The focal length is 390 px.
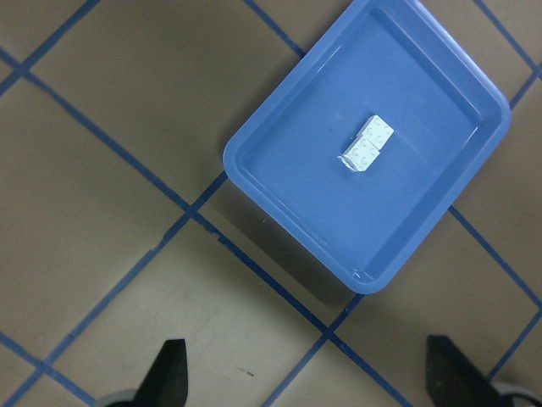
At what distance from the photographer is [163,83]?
18.00 inches

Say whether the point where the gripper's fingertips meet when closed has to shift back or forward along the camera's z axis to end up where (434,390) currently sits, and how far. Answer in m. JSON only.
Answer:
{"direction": "back", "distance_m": 0.022}

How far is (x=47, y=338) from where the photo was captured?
435 millimetres

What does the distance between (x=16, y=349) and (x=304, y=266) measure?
339 millimetres

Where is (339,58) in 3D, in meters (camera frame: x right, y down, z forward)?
(0.084, -0.187, 0.501)

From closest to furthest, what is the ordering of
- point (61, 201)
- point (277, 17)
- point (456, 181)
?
point (61, 201), point (277, 17), point (456, 181)

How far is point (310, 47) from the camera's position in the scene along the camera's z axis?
1.632 ft

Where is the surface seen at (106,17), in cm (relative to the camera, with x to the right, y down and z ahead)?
(-18.8, -21.1, 44.2)

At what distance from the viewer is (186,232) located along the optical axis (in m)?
0.467

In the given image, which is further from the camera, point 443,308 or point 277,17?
point 443,308

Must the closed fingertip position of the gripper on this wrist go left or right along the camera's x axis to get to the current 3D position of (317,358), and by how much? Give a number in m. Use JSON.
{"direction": "right", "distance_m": 0.044}

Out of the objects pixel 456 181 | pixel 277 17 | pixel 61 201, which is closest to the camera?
pixel 61 201

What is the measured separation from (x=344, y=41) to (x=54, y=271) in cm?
43.8

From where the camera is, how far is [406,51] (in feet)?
1.727

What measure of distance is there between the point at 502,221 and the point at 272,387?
39.8 centimetres

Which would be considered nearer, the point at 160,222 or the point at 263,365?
the point at 160,222

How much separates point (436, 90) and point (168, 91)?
0.355 metres

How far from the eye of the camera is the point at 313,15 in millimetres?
498

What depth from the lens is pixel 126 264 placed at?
452 millimetres

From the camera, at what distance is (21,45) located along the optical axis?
16.64 inches

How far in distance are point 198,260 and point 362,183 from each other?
0.231 m

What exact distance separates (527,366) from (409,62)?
478 mm

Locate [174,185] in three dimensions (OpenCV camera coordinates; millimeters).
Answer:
(-116, -23, 463)

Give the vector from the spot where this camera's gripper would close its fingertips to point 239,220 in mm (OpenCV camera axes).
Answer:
(-54, -39, 321)

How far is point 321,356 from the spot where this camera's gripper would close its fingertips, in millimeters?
377

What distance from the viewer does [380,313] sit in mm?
527

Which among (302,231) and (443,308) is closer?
(302,231)
